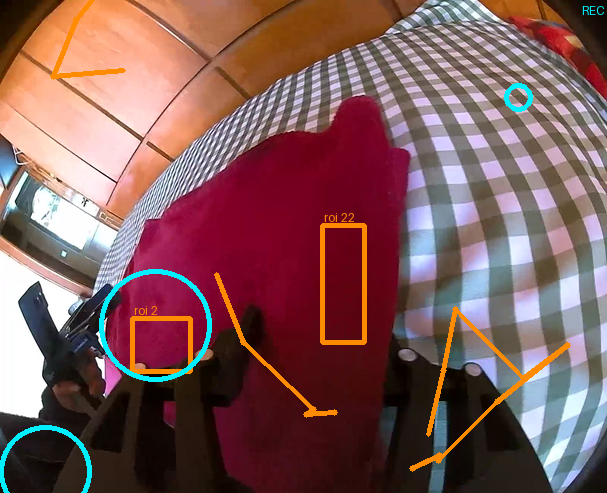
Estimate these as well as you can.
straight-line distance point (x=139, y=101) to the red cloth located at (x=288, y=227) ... 76.7 centimetres
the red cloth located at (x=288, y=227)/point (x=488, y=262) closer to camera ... point (x=488, y=262)
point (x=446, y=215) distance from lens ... 11.6 centimetres
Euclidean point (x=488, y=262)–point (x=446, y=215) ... 3.8 centimetres
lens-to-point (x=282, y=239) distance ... 14.5 centimetres
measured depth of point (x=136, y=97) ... 47.4 centimetres
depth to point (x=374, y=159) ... 13.6 centimetres
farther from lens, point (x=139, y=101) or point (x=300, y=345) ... point (x=139, y=101)
